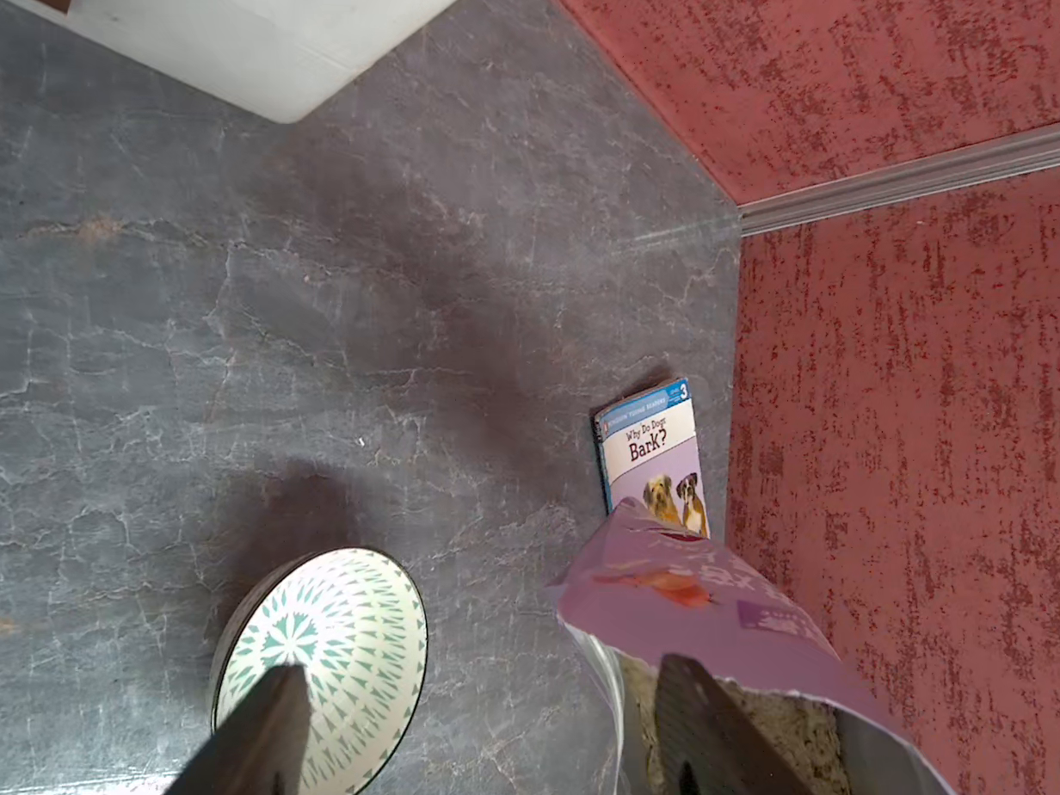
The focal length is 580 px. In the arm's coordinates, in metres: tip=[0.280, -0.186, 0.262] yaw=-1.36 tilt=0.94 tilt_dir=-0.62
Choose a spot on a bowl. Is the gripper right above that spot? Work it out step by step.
Bowl: pixel (336, 613)
Going straight down, the gripper lands at: (99, 522)
Error right in the image: about 0.117 m
Error up in the image: about -0.059 m
Image right, in the arm's axes = (cos(yaw), sin(yaw)) = (cos(-1.36), sin(-1.36)) = (0.209, -0.978)
Image up, in the arm's axes = (-sin(yaw), cos(yaw)) = (0.978, 0.209)
Move = error right * image right + error up * image up = 0.117 * (0.209, -0.978) + (-0.059) * (0.978, 0.209) = (-0.033, -0.127) m
Target = tip + move = (0.280, -0.186) + (-0.033, -0.127) = (0.247, -0.313) m
Length of the move = sqrt((-0.033)^2 + (-0.127)^2) = 0.131 m
Lined up (within 0.02 m)? 0.131 >= 0.02, so no
